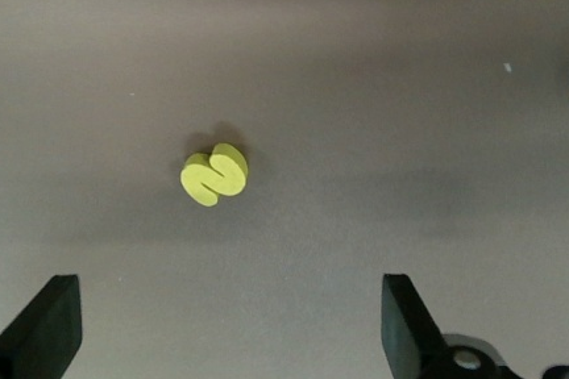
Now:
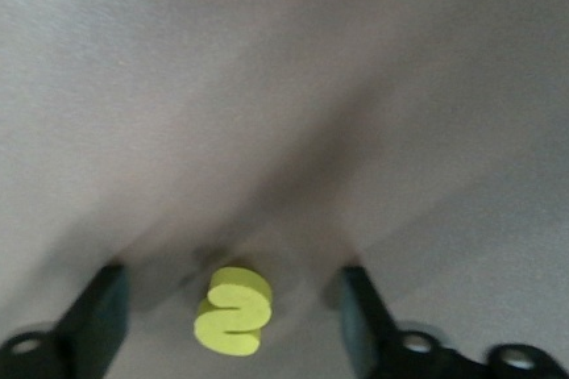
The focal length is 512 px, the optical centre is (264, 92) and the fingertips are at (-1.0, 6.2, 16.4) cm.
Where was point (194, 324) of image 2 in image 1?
[184, 166]
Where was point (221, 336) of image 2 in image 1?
[197, 184]
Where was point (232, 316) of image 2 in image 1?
[214, 177]
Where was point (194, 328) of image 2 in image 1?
[183, 168]
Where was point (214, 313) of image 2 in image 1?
[204, 168]
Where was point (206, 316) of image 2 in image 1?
[197, 166]
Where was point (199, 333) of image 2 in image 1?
[184, 173]
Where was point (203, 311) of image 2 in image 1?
[197, 162]
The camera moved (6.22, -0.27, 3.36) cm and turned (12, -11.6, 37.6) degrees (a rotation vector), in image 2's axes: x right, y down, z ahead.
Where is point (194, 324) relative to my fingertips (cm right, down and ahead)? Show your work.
Match in image 1: (184, 166)
Lens distortion: small
With the camera's turn undone = (184, 166) rotated by (-12, 11.6, -37.6) degrees = (381, 275)
Disparity in x = 381 - 194 = 187 px
Pixels from centre = 381 - 264 = 117 px
Depth = (focal length * move right - pixels from centre * move ahead) / disparity = (512 * 6.22 - 117 * 3.36) / 187 = (3184.64 - 393.12) / 187 = 2791.52 / 187 = 14.9 cm
Right of the camera = (x - centre x) * depth / focal length = (194 - 264) * 14.9 / 512 = -2.0 cm
Down from the camera = (y - centre y) * depth / focal length = (324 - 92) * 14.9 / 512 = 6.8 cm
From the fingertips = (right, down, depth) - fingertips = (-2.0, 6.8, 14.9) - (-1.0, 6.2, 16.4) = (-1.0, 0.6, -1.5) cm
Between the fingers? yes
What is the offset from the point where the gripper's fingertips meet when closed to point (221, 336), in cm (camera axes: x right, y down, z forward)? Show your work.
Match in image 1: (197, 184)
Lens distortion: small
With the camera's turn undone = (197, 184) rotated by (-12, 11.6, -37.6) degrees = (404, 284)
Disparity in x = 404 - 221 = 183 px
Pixels from centre = 404 - 264 = 140 px
Depth = (focal length * move right - pixels from centre * move ahead) / disparity = (512 * 6.22 - 140 * 3.36) / 183 = (3184.64 - 470.4) / 183 = 2714.24 / 183 = 14.8 cm
Right of the camera = (x - centre x) * depth / focal length = (221 - 264) * 14.8 / 512 = -1.2 cm
Down from the camera = (y - centre y) * depth / focal length = (336 - 92) * 14.8 / 512 = 7.1 cm
From the fingertips = (right, down, depth) - fingertips = (-1.2, 7.1, 14.8) - (-1.0, 6.2, 16.4) = (-0.2, 0.9, -1.6) cm
Between the fingers? yes
